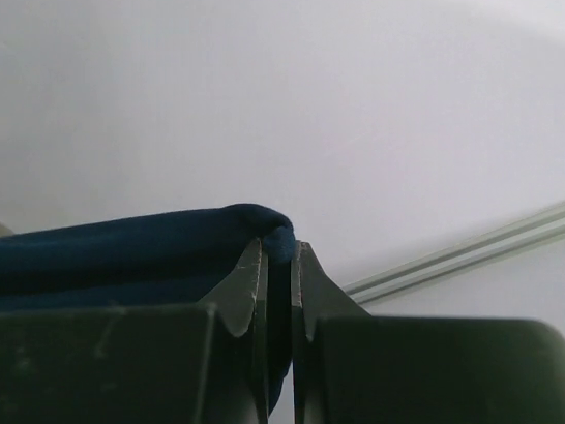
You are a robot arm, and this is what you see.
Prompt: Could you estimate how far the cloth at (144, 251) is from the camera? Use mm. Roughly is fine. Answer in a sentence.
Response: The cloth at (144, 251) sits about 162 mm away.

Prompt: In terms of distance from the camera, does the spot at (164, 158) exceed the spot at (119, 239)?
Response: yes

Prompt: The spot at (83, 316) — depth? Use mm. Roughly is fine. Tell me briefly.
Response: Roughly 35 mm from the viewpoint.

